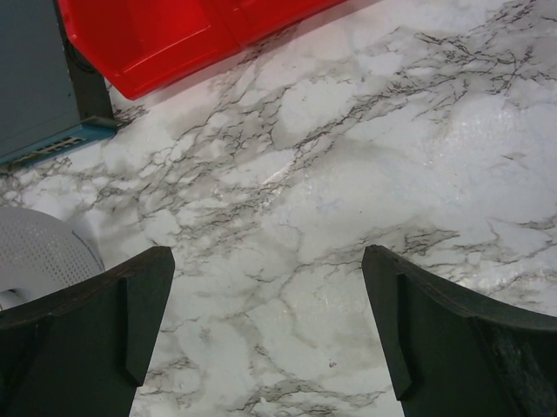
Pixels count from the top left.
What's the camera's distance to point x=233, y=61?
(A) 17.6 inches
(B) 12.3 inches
B
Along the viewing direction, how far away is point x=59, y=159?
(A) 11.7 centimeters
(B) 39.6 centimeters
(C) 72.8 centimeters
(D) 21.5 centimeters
B
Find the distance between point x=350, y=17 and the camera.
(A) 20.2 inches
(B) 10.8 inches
B
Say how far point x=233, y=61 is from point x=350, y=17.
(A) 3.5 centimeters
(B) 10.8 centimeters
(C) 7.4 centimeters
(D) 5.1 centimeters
B
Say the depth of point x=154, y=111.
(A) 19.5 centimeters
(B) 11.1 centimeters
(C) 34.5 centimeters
C
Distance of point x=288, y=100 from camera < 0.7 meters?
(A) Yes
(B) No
A
